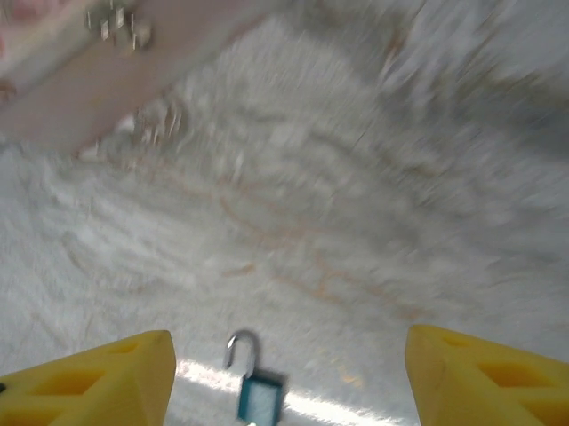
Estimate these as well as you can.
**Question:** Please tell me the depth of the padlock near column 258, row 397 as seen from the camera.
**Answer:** 0.20 metres.

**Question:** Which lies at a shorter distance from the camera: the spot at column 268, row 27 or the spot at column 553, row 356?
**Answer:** The spot at column 553, row 356.

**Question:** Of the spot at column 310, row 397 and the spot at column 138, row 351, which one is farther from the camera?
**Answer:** The spot at column 310, row 397.

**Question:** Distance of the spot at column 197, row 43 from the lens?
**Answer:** 0.22 metres.

